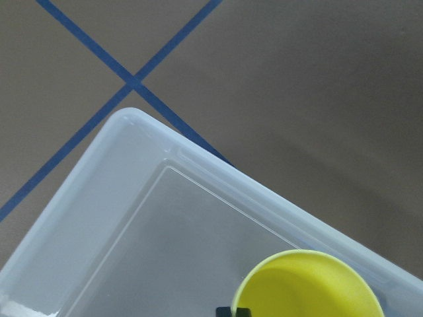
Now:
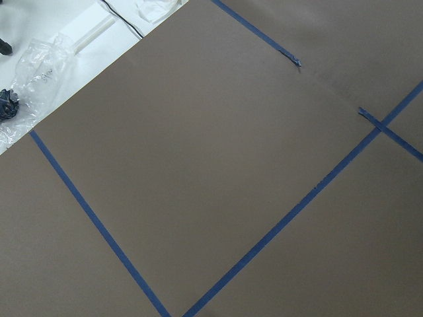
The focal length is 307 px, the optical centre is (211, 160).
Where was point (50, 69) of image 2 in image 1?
out of view
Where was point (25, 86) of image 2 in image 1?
out of view
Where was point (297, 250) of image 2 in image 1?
out of view
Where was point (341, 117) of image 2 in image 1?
out of view
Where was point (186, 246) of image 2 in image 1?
out of view
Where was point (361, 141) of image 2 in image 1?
out of view
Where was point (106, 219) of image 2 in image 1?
out of view
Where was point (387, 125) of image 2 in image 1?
out of view
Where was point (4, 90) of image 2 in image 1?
out of view
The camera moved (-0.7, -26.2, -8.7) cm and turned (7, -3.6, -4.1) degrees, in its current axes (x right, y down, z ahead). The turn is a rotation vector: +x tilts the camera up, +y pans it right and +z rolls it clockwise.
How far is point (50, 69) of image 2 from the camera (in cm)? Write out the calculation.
Same point in image 1: out of view, so can't triangulate
Depth by eye: about 67.2 cm
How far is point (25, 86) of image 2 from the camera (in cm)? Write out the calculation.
Same point in image 1: out of view, so can't triangulate
Depth by eye: about 65.3 cm
